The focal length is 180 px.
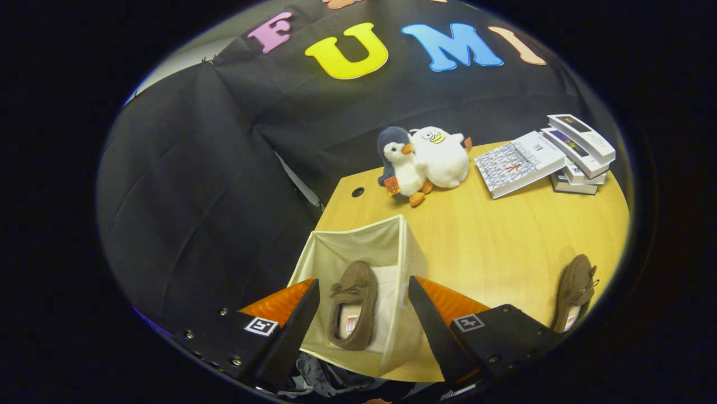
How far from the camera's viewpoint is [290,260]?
950 millimetres

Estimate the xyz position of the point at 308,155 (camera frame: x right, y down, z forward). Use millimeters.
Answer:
(-294, -332, 919)

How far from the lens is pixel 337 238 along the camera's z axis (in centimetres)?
33.1

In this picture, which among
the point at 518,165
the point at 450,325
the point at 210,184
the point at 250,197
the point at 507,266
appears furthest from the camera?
the point at 250,197

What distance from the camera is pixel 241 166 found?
75.5cm

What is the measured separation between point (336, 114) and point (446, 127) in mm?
487

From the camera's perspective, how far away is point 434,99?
1.876 feet

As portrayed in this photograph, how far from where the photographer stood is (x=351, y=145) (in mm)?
830

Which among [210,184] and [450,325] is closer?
[450,325]

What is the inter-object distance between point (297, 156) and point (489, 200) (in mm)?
930

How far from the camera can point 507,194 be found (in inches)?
14.39

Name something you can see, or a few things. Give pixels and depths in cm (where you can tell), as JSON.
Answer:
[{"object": "patterned book", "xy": [518, 163]}, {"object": "open storage box", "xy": [386, 238], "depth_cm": 30.4}, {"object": "grey-and-white penguin", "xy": [402, 163], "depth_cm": 45.7}, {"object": "white plush bird", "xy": [442, 156], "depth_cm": 42.7}]

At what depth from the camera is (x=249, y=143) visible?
789 millimetres

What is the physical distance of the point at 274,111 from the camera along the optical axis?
2.431ft

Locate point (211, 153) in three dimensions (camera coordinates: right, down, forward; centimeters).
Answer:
(-71.5, -30.0, 60.2)

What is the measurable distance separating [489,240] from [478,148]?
41.3 centimetres

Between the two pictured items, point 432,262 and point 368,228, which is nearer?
point 368,228

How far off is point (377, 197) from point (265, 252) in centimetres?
66.1
